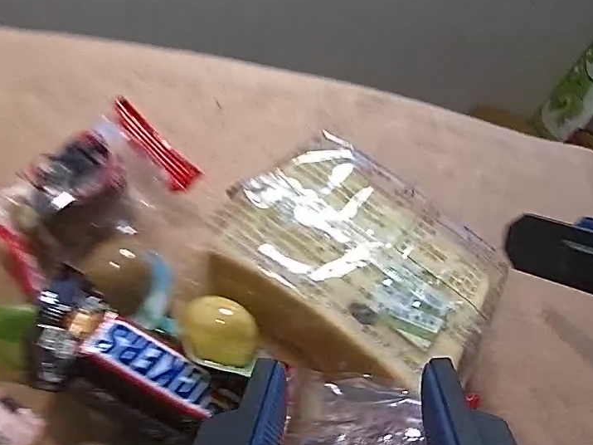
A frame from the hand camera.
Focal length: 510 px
Q: Which is farther away in this picture, the red-edged packet at (x=94, y=190) or the pink sachet at (x=2, y=430)? Tell me briefly.
A: Farther: the red-edged packet
Q: Do you know how wide the yellow candy at (x=219, y=325) is, in centimetres? Tell me briefly.
A: Around 2.5 cm, I'd say.
Q: Measure how far the yellow candy at (x=219, y=325) and the red-edged packet at (x=94, y=190) are from each other. I need it in centimetres. Tell me briefly.
A: approx 7.0 cm
Q: Quick one: depth of the yellow candy at (x=219, y=325), in centimetres? Tell me briefly.
A: I'd estimate 16.2 cm.
